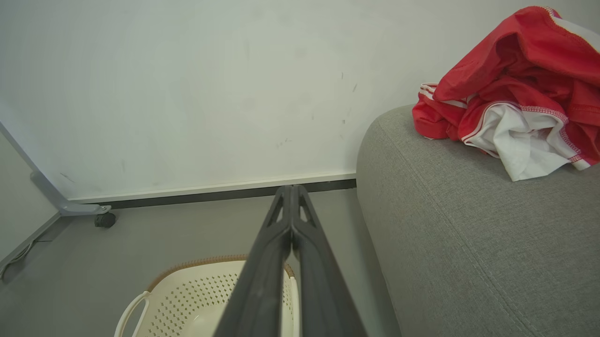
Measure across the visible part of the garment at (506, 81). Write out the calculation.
Actual size ≈ 16.3 cm
Edges: (506, 18), (506, 170)
Apparent size = 170 − 18 = 152 px
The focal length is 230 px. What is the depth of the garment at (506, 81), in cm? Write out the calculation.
Distance = focal length × actual size / apparent size = 230 × 16.3 / 152 = 24.7 cm
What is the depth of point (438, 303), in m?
0.242
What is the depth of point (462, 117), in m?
0.295
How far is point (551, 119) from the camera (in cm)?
22.4
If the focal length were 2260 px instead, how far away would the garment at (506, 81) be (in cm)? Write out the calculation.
Distance = focal length × actual size / apparent size = 2260 × 16.3 / 152 = 242.4 cm
